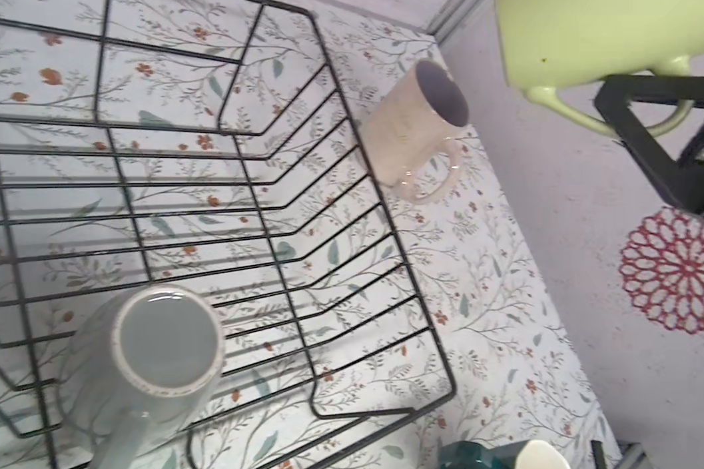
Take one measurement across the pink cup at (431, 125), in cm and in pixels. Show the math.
Physical span ≈ 13.5 cm
Edge pixels: (380, 183), (461, 92)
Apparent span = √((461 - 380)² + (183 - 92)²) = 122 px
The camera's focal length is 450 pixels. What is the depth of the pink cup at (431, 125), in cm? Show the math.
Depth = focal length × physical span / apparent span = 450 × 13.5 / 122 = 49.8 cm
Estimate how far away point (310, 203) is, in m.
0.462
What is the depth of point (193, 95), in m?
0.428
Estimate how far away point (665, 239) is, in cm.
63.8
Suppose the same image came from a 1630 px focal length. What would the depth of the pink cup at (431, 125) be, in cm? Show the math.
Depth = focal length × physical span / apparent span = 1630 × 13.5 / 122 = 180.4 cm
